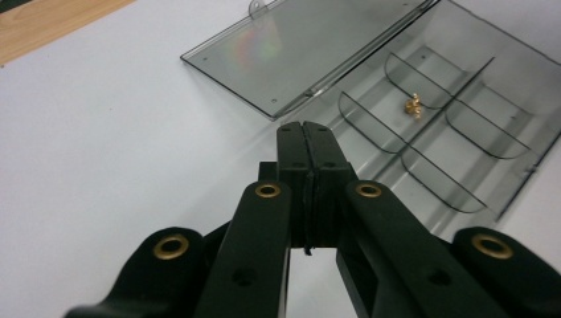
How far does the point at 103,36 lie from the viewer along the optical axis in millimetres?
262

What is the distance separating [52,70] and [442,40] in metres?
0.338

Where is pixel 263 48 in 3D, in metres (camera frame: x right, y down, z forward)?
(-0.015, -0.101, 0.261)

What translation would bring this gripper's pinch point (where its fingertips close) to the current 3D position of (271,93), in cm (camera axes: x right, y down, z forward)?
(-1.2, -5.0, 13.1)

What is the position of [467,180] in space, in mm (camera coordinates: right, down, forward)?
(137, 16, 209)

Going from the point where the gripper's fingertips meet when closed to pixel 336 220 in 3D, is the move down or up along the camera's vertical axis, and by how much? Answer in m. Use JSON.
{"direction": "down", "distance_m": 0.023}

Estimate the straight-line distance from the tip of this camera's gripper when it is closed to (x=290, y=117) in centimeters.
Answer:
7.8

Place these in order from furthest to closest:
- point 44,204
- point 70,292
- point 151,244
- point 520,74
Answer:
point 520,74, point 44,204, point 70,292, point 151,244

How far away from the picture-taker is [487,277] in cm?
5.4

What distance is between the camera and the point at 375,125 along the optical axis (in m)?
0.226

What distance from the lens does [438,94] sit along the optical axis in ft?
0.794

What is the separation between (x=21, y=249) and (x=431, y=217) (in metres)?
0.266

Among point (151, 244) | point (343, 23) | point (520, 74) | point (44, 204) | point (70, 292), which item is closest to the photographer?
point (151, 244)

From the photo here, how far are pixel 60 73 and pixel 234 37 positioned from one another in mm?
152

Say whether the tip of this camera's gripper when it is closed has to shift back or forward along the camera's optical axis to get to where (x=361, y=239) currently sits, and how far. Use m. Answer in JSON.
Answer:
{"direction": "back", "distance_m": 0.041}

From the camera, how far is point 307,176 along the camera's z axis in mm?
84

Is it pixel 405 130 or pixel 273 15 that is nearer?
pixel 405 130

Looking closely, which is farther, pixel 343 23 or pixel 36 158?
pixel 343 23

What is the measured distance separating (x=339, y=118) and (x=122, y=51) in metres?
0.200

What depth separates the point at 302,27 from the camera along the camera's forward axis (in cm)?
27.5

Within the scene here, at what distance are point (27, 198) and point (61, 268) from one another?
58 millimetres

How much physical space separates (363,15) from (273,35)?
9.5cm

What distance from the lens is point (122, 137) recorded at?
0.709 feet

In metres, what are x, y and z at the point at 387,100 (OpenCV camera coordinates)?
(0.088, -0.049, 0.238)

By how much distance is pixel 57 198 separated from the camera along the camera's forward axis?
7.63 inches

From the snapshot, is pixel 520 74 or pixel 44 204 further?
pixel 520 74

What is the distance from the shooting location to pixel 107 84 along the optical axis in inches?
9.37
